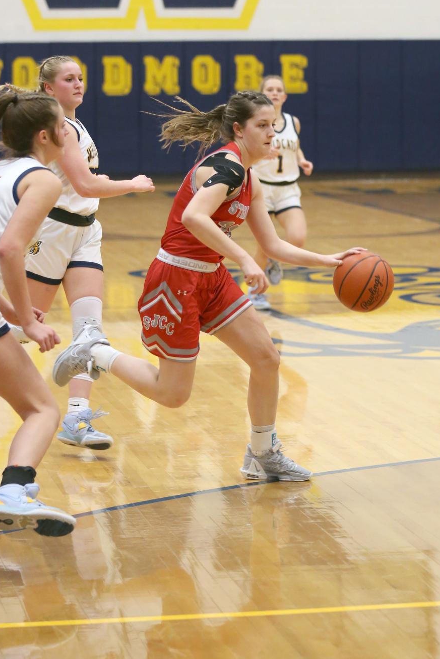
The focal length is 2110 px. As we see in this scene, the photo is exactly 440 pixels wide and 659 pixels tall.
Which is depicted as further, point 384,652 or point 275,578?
point 275,578

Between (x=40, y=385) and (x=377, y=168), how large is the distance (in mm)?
27035

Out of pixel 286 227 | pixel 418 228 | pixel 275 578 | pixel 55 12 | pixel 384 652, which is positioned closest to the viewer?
pixel 384 652

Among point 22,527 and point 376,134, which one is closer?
point 22,527

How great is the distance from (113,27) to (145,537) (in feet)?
79.7

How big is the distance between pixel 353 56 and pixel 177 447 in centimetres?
2357

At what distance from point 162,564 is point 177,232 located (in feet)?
6.07

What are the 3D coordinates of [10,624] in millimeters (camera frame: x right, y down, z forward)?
(-619, 874, 6237)

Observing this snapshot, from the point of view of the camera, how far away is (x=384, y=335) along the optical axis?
1436 cm

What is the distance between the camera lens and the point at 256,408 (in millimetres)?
8813

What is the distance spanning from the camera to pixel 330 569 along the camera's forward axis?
23.1 ft

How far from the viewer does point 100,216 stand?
27447 millimetres

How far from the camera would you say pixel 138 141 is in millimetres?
32150

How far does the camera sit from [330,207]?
93.6 ft

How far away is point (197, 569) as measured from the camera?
278 inches

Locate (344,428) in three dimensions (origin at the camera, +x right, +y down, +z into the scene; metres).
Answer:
(0.61, 0.49, 10.34)

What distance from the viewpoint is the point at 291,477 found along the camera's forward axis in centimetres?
886

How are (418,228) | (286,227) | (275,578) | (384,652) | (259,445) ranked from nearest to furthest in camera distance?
(384,652)
(275,578)
(259,445)
(286,227)
(418,228)

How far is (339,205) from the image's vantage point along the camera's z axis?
2897 centimetres

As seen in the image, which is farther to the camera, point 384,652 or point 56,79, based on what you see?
point 56,79

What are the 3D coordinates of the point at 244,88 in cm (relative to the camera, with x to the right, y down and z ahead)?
(38, -369, 3231)

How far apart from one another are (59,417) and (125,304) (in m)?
9.39

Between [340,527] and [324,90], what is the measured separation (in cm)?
2543
